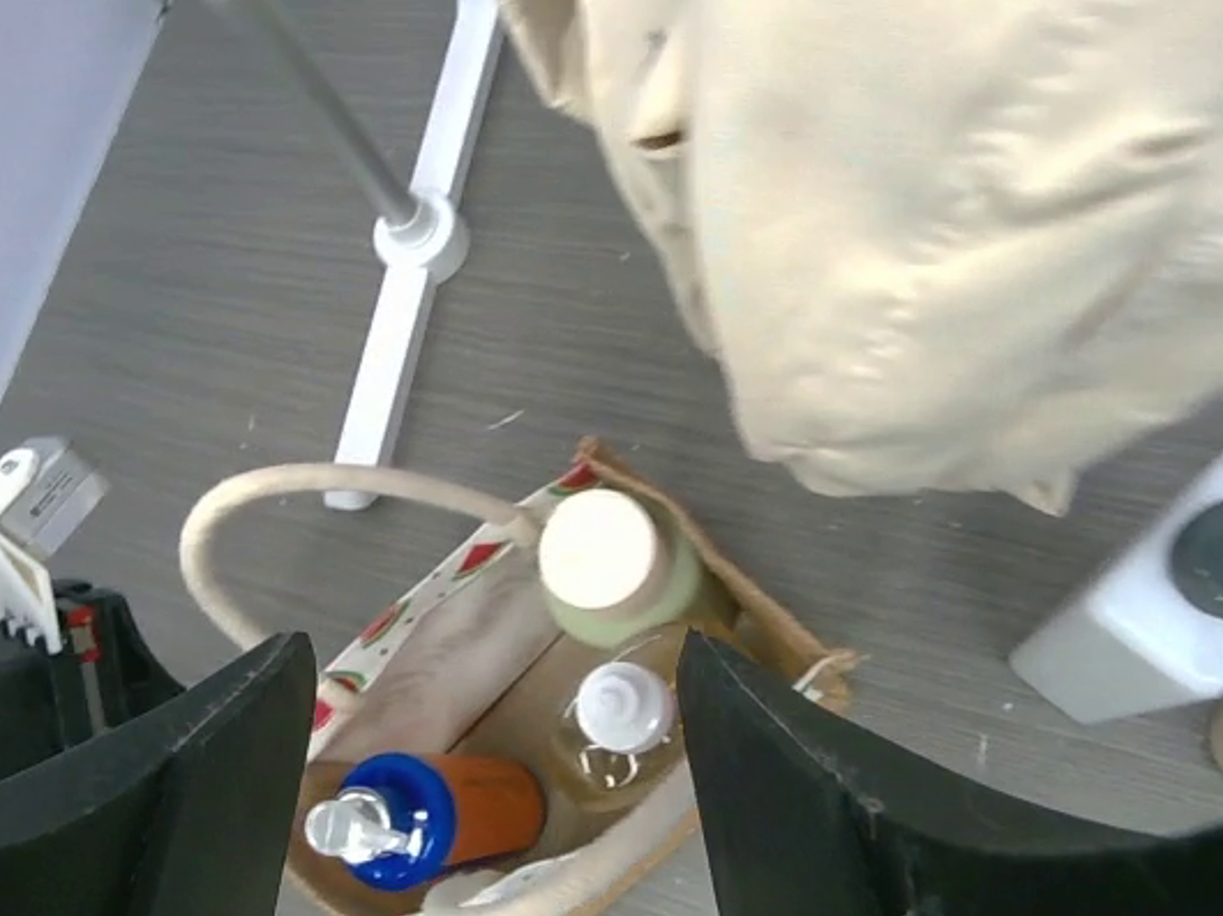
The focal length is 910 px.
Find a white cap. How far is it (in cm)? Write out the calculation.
Position in the image: (624, 700)
Opposite edges: (625, 663), (625, 753)
Span in the image = 753 - 663 = 90 px
Real span ~ 3.0 cm
Depth = focal length * real span / span in the image = 910 * 3.0 / 90 = 30.3 cm
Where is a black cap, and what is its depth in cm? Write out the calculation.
Position in the image: (1214, 554)
Opposite edges: (1212, 506), (1212, 614)
Span in the image = 614 - 506 = 108 px
Real span ~ 3.2 cm
Depth = focal length * real span / span in the image = 910 * 3.2 / 108 = 27.0 cm
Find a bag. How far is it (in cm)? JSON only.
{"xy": [451, 672], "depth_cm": 46.9}
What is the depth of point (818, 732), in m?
0.098
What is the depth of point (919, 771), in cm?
8.8
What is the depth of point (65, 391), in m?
0.692
